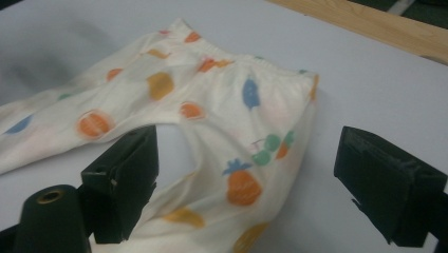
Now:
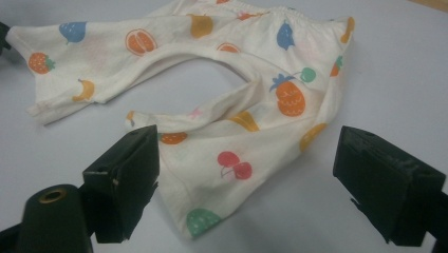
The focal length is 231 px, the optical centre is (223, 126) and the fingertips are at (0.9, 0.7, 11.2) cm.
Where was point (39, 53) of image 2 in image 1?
out of view
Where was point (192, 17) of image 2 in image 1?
[149, 80]
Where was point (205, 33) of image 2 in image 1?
[166, 92]
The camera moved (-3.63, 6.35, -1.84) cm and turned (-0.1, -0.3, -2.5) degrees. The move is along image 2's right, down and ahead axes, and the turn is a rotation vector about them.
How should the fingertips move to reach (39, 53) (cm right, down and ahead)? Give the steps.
Same point in image 1: out of view, so can't triangulate
Depth by eye ≈ 23.5 cm
Right of the camera ≈ -19.0 cm
Down from the camera ≈ -7.5 cm
From the fingertips = (right, down, depth) − fingertips = (-19.0, -7.5, 23.5) − (0.9, 0.7, 11.2) = (-19.9, -8.2, 12.3) cm
Between the fingers? no
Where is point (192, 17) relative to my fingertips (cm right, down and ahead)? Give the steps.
Same point in image 1: (149, 80)
Lens distortion: small
Without the rotation = (149, 80) rotated by (0.1, 0.3, 2.5) degrees = (152, 77)
Disparity in y = 77 − 17 = 60 px
Pixels from centre = 77 − 126 = -49 px
Depth = (focal length × move down − pixels from centre × move ahead) ÷ disparity = (231 × 6.35 − (-49) × (-1.84)) ÷ 60 = (1466.85 − 90.16) ÷ 60 = 1376.69 ÷ 60 = 22.9 cm
Right of the camera = (x − centre x) × depth ÷ focal length = (192 − 223) × 22.9 ÷ 231 = -3.1 cm
Down from the camera = (y − centre y) × depth ÷ focal length = (17 − 126) × 22.9 ÷ 231 = -10.8 cm
From the fingertips = (right, down, depth) − fingertips = (-3.1, -10.8, 22.9) − (0.9, 0.7, 11.2) = (-4.0, -11.5, 11.7) cm
Between the fingers? no
